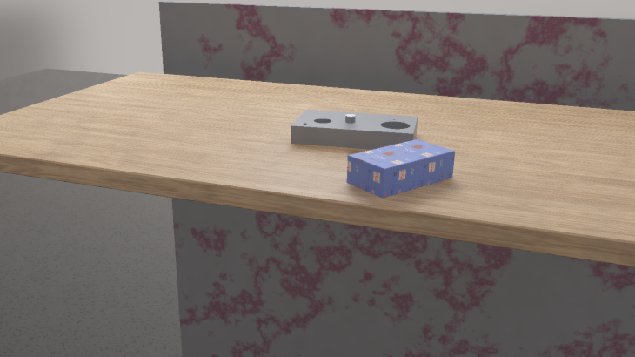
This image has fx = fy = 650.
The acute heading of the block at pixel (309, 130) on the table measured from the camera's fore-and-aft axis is 79°.
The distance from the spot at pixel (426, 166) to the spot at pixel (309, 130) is 9.4 in.
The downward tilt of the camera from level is 20°.
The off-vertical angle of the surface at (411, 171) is 0°.
